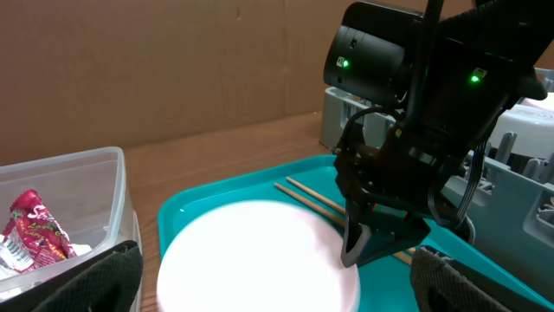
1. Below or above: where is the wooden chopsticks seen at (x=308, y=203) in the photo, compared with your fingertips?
above
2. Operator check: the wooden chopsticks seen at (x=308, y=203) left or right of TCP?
right
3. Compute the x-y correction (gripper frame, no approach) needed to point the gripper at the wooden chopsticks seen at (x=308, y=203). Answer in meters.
right by 0.042m / down by 0.155m
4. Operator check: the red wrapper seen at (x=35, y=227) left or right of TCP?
left
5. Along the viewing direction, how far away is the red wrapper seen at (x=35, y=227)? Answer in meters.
0.243m
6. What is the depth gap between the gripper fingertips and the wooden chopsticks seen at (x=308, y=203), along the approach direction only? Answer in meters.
0.248m
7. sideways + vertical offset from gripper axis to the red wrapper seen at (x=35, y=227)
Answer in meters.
left by 0.212m / down by 0.090m
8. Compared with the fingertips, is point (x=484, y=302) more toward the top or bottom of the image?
bottom
